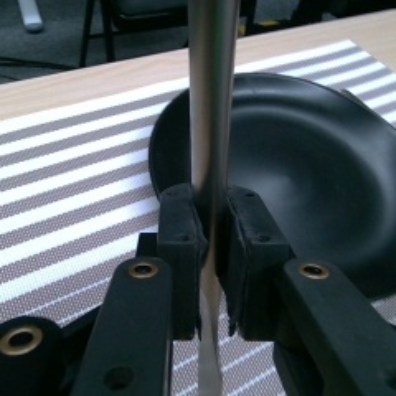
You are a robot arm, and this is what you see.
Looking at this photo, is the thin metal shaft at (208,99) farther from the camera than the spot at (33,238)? No.
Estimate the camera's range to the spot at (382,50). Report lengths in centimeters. 43.2cm.
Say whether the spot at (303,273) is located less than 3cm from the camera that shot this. No.
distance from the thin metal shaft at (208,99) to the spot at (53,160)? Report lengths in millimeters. 219mm.
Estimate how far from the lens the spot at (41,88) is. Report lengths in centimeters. 31.1cm.
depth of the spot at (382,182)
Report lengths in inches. 11.2in.
